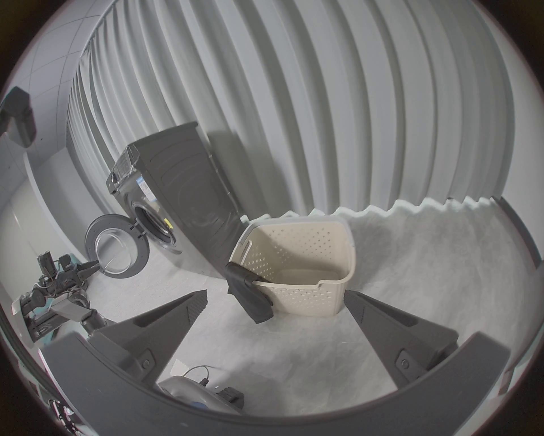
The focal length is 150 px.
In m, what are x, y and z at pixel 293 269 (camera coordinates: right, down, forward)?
(0.114, 0.282, 0.757)

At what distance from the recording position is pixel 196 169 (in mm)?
668

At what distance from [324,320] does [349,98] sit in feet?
3.298

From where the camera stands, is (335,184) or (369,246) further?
(335,184)

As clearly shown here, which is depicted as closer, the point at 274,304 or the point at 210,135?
the point at 274,304

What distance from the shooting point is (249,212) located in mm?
1129

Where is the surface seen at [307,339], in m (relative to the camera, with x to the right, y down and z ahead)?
(0.141, 0.490, 0.476)

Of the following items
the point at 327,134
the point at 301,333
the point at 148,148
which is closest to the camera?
the point at 148,148

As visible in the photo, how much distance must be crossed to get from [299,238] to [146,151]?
705 millimetres

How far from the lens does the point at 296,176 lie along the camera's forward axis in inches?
34.21

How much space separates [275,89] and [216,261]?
0.942 m

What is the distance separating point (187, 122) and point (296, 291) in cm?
116.0

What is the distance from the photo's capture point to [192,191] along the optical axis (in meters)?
0.642

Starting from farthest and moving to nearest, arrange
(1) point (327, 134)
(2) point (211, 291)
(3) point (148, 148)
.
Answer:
(2) point (211, 291), (1) point (327, 134), (3) point (148, 148)

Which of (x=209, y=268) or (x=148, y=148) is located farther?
(x=209, y=268)

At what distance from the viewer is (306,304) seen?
1.497 ft

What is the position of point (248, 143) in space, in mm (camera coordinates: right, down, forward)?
(-144, -430, 805)

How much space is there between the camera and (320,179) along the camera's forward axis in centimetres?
85.2

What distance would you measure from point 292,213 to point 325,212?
0.811 feet

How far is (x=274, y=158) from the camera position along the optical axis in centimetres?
90.2

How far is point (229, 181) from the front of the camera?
3.214 feet

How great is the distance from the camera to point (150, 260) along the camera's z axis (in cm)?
126.7

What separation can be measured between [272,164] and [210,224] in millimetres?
536
